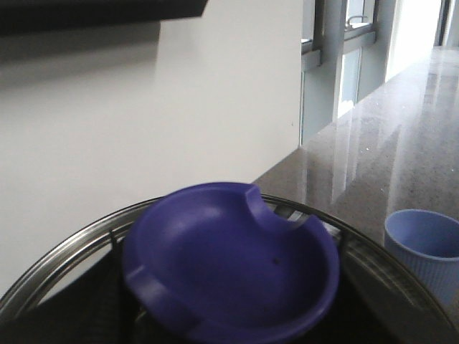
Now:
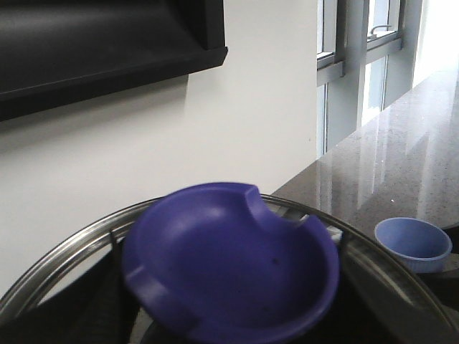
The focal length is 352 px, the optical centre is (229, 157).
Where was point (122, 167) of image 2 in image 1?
[74, 140]
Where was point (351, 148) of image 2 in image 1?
[333, 136]
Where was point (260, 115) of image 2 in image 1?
[242, 91]
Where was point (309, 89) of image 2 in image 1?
[294, 67]
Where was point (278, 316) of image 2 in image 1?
on the gripper
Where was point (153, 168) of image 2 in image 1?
[115, 145]
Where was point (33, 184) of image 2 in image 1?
out of view
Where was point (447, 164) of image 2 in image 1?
[434, 153]
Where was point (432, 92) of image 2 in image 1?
[410, 83]
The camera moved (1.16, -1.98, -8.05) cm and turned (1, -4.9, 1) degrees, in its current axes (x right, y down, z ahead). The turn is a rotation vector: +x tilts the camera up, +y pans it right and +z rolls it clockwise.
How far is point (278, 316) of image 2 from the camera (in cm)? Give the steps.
Match in image 1: it moves with the camera, so can't triangulate
Depth ~ 9.5 cm
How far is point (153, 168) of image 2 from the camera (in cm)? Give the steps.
Match in image 1: (115, 145)
Lens distortion: small
With the camera's turn undone = (115, 145) rotated by (-1, 4.9, -1) degrees = (147, 153)
Disparity in y = 153 - 168 = -15 px
Pixels from centre = 153 - 157 = -4 px
Depth = (focal length * move down - pixels from centre * move ahead) / disparity = (352 * (-1.98) - (-4) * (-8.05)) / (-15) = (-696.96 - 32.2) / (-15) = -729.16 / (-15) = 48.6 cm
